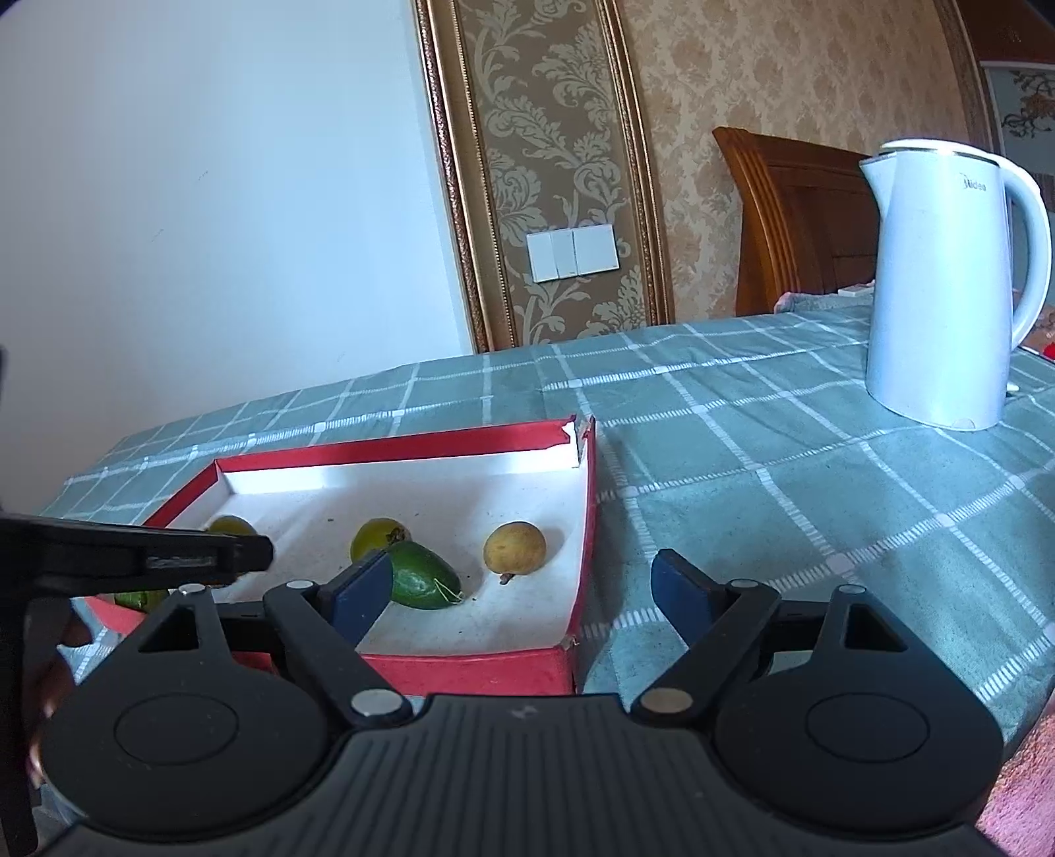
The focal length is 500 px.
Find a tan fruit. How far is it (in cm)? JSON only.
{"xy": [514, 548], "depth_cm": 22.8}
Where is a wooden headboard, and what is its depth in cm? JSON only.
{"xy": [811, 215], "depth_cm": 92.1}
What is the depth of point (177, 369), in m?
0.76
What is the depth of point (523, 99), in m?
0.71
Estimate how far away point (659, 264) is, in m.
0.91
